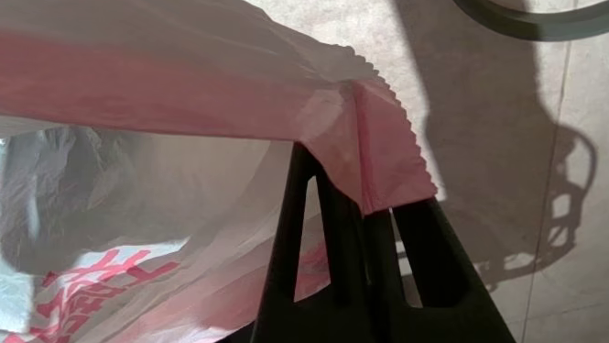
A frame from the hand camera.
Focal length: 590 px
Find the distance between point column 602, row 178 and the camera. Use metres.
0.591
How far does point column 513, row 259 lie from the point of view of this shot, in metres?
0.674
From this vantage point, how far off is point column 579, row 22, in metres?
0.453
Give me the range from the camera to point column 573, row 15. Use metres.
0.449
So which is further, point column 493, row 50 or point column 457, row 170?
point column 457, row 170
